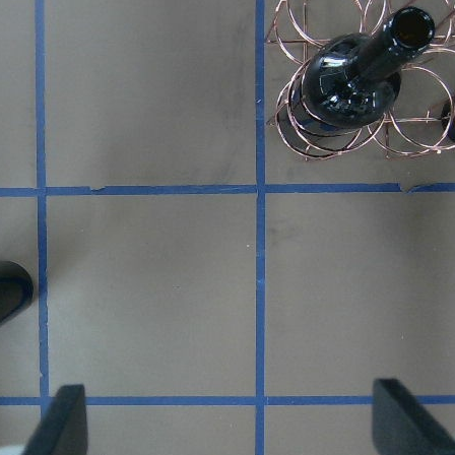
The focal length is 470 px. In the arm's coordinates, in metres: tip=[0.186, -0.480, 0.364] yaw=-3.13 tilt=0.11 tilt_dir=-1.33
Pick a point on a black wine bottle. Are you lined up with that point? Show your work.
Black wine bottle: at (349, 85)
Spot straight below the gripper: (211, 274)
Error right in the picture ≈ 0.100 m
Error up in the picture ≈ 0.155 m
Picture right, in the arm's axes = (cos(yaw), sin(yaw)) = (cos(-3.13), sin(-3.13)) = (-1.000, -0.012)
Picture up, in the arm's axes = (-sin(yaw), cos(yaw)) = (0.012, -1.000)
Move = error right · picture right + error up · picture up = 0.100 · (-1.000, -0.012) + 0.155 · (0.012, -1.000) = (-0.098, -0.156) m
Target = tip + move = (0.186, -0.480) + (-0.098, -0.156) = (0.088, -0.636) m
Distance to move = √((-0.098)² + (-0.156)²) = 0.184 m
Lined up (within 0.02 m)? 0.184 ≥ 0.02, so no
